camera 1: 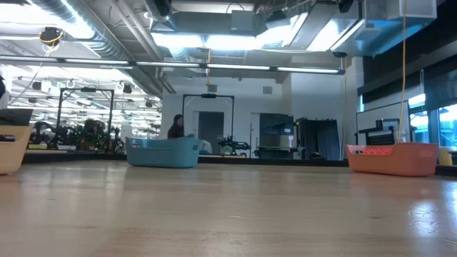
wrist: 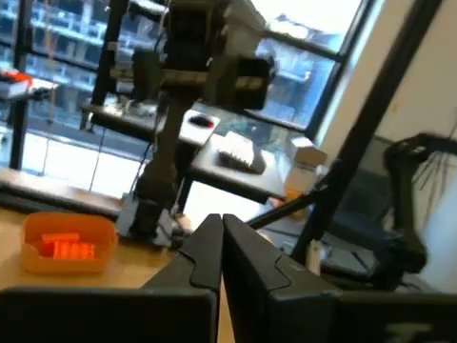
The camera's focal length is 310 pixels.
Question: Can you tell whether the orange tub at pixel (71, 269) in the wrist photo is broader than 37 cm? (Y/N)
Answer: N

